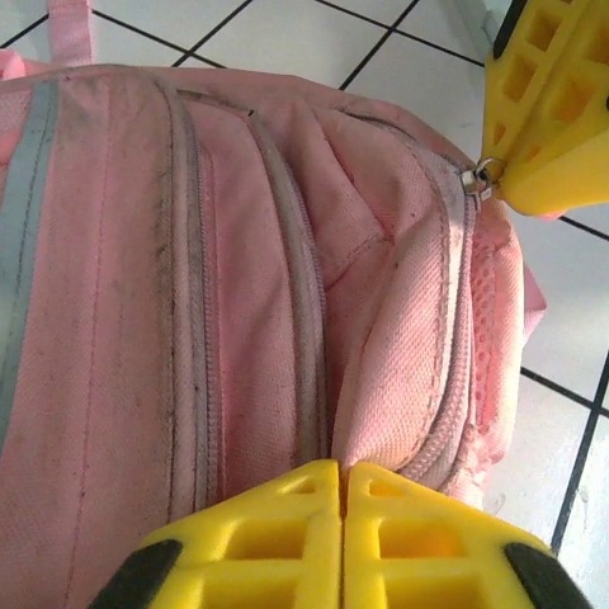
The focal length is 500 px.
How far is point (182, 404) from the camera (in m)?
0.107
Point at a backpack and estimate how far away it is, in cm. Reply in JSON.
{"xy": [211, 279], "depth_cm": 13.1}
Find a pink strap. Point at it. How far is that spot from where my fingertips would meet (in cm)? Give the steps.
Where the fingertips would meet: at (338, 490), depth: about 9.4 cm
Pink strap: at (64, 41), depth: about 32.1 cm
Ahead = object depth - fingertip depth = 32.1 - 9.4 = 22.7 cm
Right of the fingertips: about -17.4 cm
Down from the fingertips: about -20.6 cm
Total distance = sqrt(ahead^2 + right^2 + down^2) = sqrt(22.7^2 + (-17.4)^2 + (-20.6)^2) = 35.2 cm
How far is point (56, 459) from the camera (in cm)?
10.2
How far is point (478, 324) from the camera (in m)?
0.136
